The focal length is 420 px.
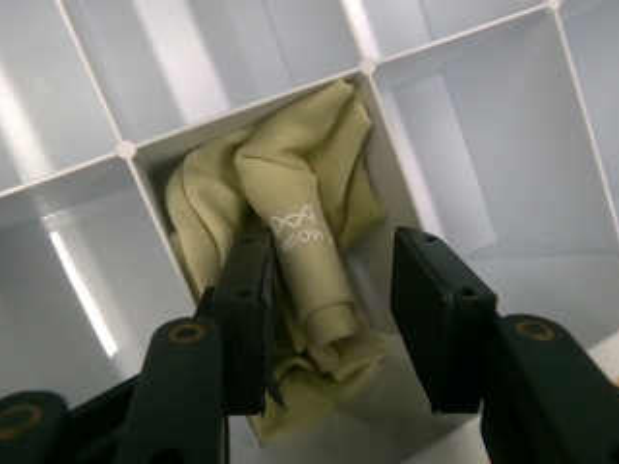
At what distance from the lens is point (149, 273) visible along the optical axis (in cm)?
13.9

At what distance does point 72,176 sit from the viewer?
0.291ft

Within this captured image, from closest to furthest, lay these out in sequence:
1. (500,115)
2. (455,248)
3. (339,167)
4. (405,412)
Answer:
1. (405,412)
2. (339,167)
3. (500,115)
4. (455,248)

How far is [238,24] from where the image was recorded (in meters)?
0.14

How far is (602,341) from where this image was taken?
3.60 inches

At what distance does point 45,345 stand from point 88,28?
0.10 m

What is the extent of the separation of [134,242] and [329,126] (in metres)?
0.08

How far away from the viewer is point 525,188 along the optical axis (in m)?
0.15

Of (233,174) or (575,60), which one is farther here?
(575,60)

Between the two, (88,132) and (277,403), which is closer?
(277,403)

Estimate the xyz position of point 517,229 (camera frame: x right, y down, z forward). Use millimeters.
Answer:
(78, -1, 159)

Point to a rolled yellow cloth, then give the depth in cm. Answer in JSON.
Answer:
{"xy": [302, 261], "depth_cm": 8.7}

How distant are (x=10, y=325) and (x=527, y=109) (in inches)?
6.96

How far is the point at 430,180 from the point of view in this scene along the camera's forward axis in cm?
16.4

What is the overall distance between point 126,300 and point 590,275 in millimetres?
142

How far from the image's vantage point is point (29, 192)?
8.7cm

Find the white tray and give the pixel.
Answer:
(8, 205)

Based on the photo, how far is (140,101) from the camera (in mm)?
137

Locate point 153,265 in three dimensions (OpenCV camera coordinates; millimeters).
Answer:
(-52, 11, 139)
